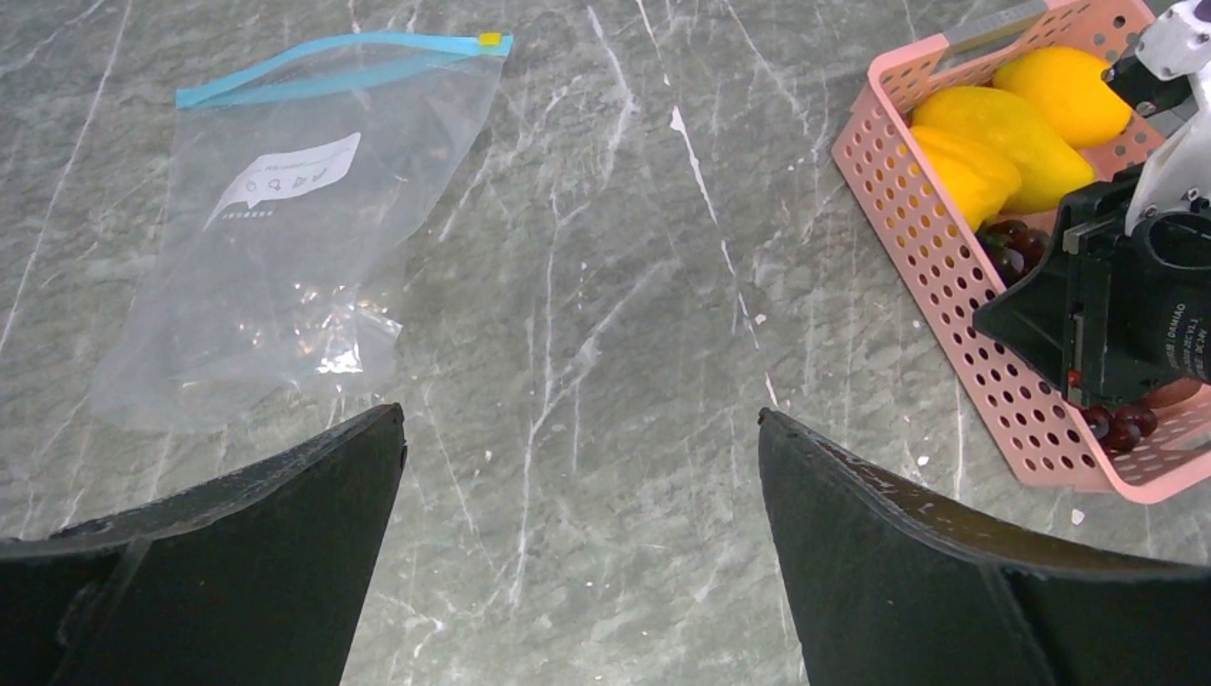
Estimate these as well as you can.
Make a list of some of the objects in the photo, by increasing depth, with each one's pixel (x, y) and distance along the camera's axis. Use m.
1. clear plastic zip bag: [292, 173]; 0.351 m
2. pink plastic basket: [1043, 439]; 0.365 m
3. yellow fruit: [980, 179]; 0.383 m
4. yellow fruit: [1050, 169]; 0.401 m

